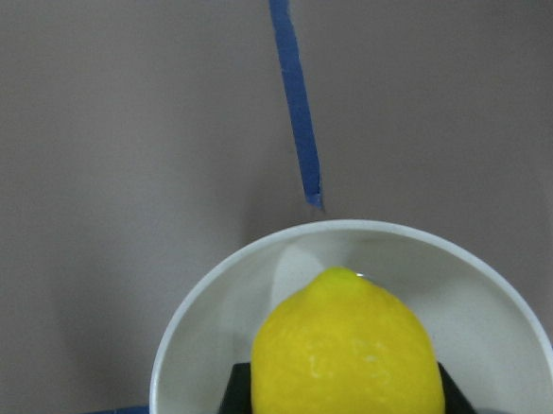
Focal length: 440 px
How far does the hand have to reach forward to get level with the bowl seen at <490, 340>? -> About 3.4 centimeters
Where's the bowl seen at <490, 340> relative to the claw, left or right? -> Right
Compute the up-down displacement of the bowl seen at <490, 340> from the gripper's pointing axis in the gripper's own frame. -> 0.4 centimeters up
